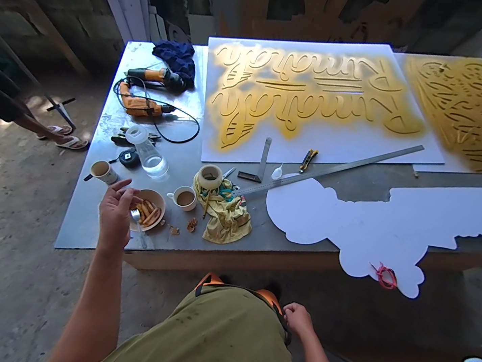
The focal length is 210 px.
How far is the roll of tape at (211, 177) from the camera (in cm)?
88.7
